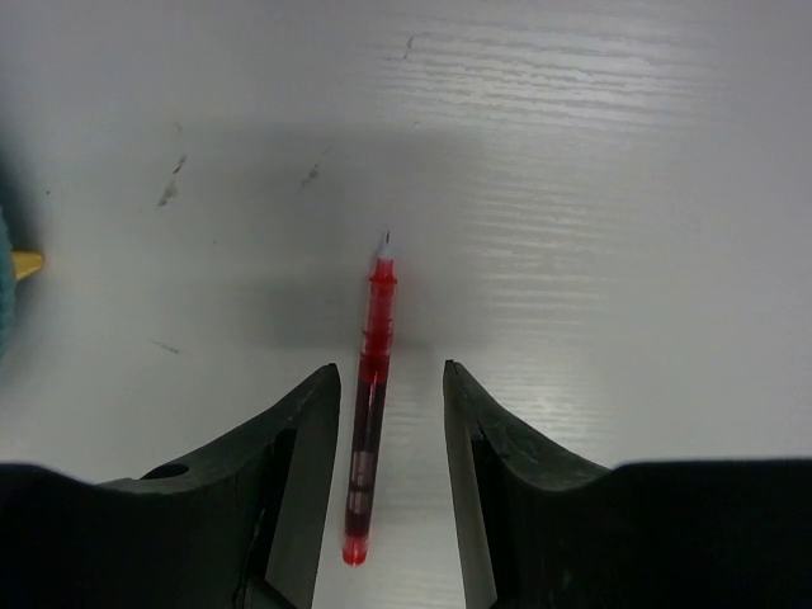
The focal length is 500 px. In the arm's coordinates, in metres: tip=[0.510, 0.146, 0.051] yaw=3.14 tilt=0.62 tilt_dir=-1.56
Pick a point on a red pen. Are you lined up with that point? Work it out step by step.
Red pen: at (373, 368)
Where the gripper would land if it went straight down: (393, 355)
Gap right in the picture ~ -0.006 m
Gap up in the picture ~ -0.004 m
Picture right, in the arm's axes = (cos(yaw), sin(yaw)) = (cos(3.14), sin(3.14)) = (-1.000, 0.002)
Picture up, in the arm's axes = (-sin(yaw), cos(yaw)) = (-0.002, -1.000)
Move = gap right * picture right + gap up * picture up = -0.006 * (-1.000, 0.002) + (-0.004) * (-0.002, -1.000) = (0.006, 0.004) m
Target = tip + move = (0.510, 0.146) + (0.006, 0.004) = (0.516, 0.150) m
Length of the move = sqrt(0.006**2 + 0.004**2) = 0.007 m
Lined up (within 0.02 m)? 0.007 < 0.02, so yes
